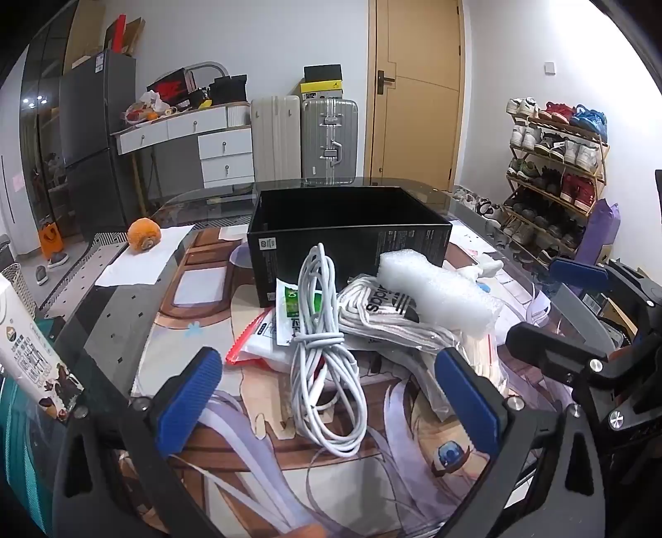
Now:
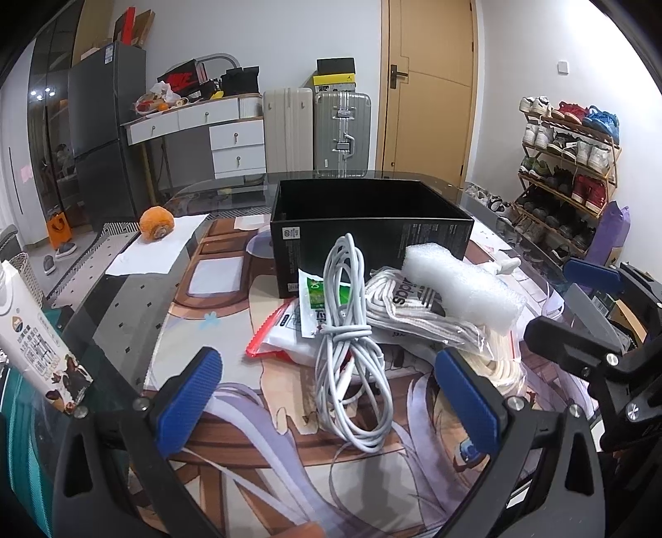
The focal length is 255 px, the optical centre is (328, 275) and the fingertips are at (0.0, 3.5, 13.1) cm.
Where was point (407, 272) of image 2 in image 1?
[382, 279]
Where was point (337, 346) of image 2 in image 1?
[310, 353]
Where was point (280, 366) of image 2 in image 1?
[259, 373]
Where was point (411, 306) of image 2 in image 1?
[385, 312]
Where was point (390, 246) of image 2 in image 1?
[368, 254]
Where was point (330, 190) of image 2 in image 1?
[310, 199]
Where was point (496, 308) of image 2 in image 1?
[469, 313]
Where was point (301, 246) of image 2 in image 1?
[278, 256]
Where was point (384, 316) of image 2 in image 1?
[358, 323]
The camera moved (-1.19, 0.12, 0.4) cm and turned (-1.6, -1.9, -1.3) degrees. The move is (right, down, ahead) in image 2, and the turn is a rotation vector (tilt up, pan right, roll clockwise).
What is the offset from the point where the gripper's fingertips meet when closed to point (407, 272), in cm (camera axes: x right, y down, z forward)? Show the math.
In image 1: (382, 279)
Lens distortion: too large to triangulate
Depth ≈ 17.7 cm
Right of the camera ≈ 5.7 cm
Down from the camera ≈ -0.2 cm
From the fingertips = (right, down, depth) − fingertips = (5.7, -0.2, 17.7) − (0.0, 3.5, 13.1) = (5.7, -3.7, 4.6) cm
Would the fingertips close on that exact spot? no
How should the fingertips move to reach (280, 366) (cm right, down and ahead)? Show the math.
In image 1: (259, 373)
Lens distortion: too large to triangulate
Depth ≈ 16.9 cm
Right of the camera ≈ -3.4 cm
Down from the camera ≈ 6.4 cm
From the fingertips = (right, down, depth) − fingertips = (-3.4, 6.4, 16.9) − (0.0, 3.5, 13.1) = (-3.4, 2.9, 3.8) cm
Would the fingertips close on that exact spot? no
